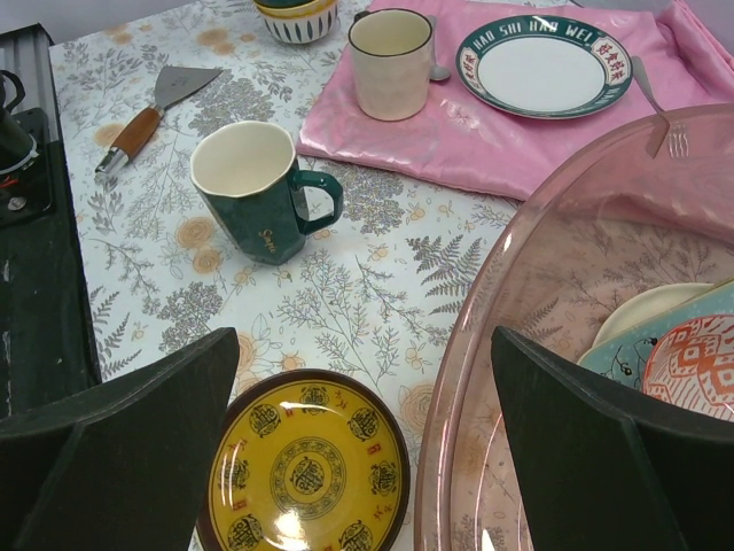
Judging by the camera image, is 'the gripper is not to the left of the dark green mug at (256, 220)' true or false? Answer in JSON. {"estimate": "true"}
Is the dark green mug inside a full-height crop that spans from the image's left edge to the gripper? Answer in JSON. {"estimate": "yes"}
